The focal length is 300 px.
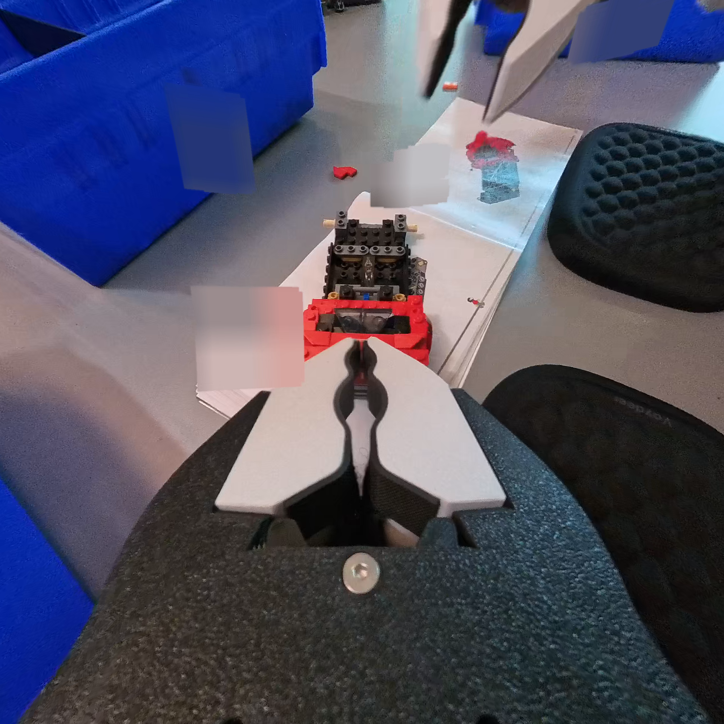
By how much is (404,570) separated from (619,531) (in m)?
0.125

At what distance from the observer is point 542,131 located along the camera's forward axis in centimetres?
28.5

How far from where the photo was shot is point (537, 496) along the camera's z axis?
6.5 centimetres

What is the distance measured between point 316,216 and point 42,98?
5.90 inches

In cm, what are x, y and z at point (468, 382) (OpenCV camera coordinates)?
(6.0, 1.1, 17.2)

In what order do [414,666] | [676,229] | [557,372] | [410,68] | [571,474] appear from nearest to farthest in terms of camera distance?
[414,666]
[571,474]
[557,372]
[676,229]
[410,68]

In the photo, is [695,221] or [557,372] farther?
[695,221]

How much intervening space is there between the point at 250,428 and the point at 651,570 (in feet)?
0.513

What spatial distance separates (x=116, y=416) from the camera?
16.8 centimetres

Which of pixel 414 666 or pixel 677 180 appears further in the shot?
pixel 677 180

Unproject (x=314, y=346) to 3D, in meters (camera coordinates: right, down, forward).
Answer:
(-0.024, -0.008, 0.150)

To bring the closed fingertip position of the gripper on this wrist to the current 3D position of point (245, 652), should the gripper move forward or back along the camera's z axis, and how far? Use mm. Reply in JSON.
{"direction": "back", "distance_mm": 102}

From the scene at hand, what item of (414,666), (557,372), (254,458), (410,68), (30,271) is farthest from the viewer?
(410,68)

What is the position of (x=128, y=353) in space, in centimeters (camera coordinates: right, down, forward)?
(-14.3, -0.5, 18.6)

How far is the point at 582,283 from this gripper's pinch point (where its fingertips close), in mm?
165

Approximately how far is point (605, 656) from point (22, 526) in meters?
0.205

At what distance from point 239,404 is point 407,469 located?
4.94 inches

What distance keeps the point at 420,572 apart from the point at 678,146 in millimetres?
367

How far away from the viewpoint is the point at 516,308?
0.639 ft

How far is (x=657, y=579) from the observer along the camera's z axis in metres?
0.114

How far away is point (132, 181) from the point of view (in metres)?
0.193

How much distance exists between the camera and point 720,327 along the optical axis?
18.4 cm

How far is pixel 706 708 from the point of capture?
98 mm

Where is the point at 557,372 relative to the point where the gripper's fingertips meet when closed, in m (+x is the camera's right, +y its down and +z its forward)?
(0.102, 0.014, 0.014)

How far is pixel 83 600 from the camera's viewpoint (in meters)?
0.124

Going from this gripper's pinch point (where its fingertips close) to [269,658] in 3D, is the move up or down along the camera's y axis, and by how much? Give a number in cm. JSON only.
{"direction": "down", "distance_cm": 4.9}

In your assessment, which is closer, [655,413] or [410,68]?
[655,413]
